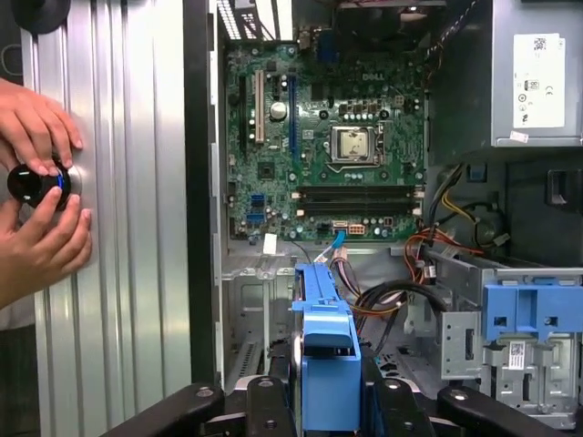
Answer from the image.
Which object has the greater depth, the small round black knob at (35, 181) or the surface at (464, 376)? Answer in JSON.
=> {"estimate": "small round black knob at (35, 181)"}
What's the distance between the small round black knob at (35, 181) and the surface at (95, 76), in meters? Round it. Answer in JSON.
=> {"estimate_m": 0.15}
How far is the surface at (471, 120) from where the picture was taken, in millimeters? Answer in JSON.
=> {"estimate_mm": 339}
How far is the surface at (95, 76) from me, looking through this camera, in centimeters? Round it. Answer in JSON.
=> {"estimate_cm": 46}
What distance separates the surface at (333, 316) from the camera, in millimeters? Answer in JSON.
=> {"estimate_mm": 140}
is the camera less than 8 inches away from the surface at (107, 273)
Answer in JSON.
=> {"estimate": false}
